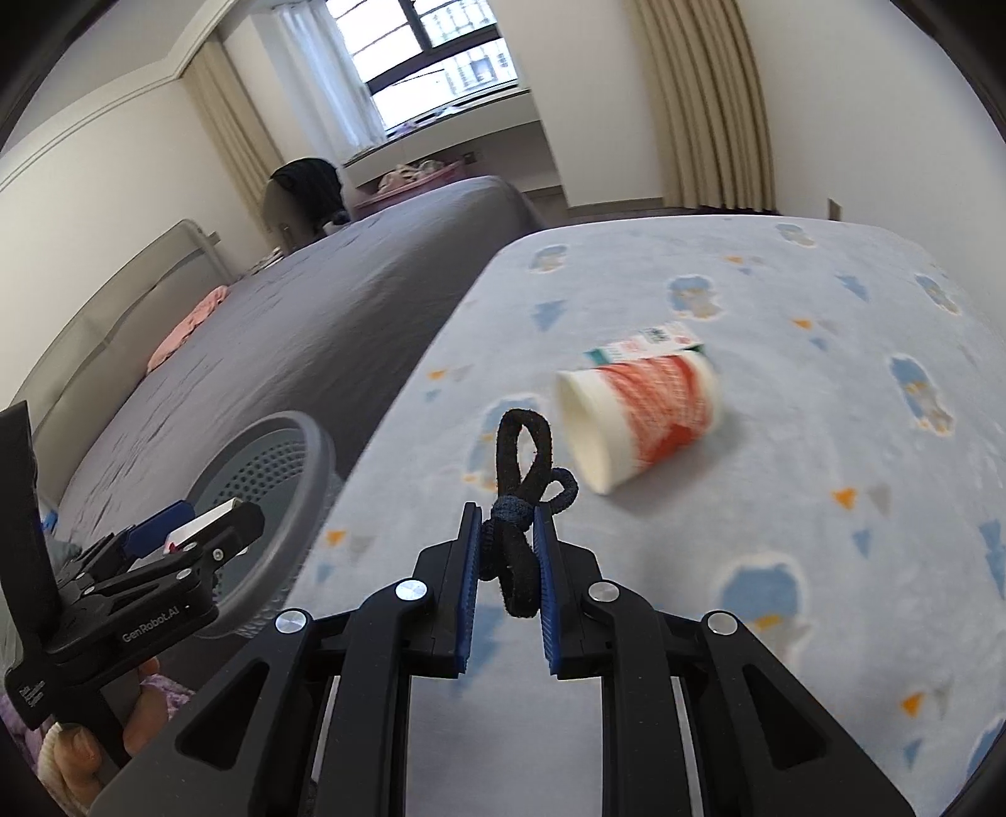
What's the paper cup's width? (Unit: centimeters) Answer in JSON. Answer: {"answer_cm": 5.6}
